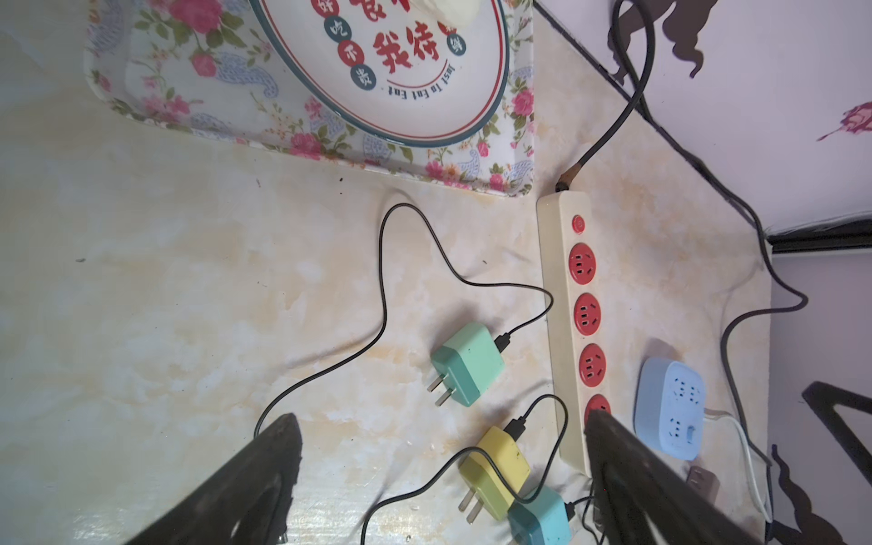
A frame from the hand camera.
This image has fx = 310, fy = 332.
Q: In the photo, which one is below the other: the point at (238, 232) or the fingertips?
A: The fingertips
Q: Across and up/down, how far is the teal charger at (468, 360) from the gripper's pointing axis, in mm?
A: 22 millimetres to the right, then 76 millimetres down
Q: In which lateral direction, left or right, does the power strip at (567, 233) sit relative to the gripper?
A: Right
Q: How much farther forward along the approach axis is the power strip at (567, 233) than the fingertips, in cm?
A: 20.5 centimetres
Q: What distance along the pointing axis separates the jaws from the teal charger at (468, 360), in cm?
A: 11.1 centimetres
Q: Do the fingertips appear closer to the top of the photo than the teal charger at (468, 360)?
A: No
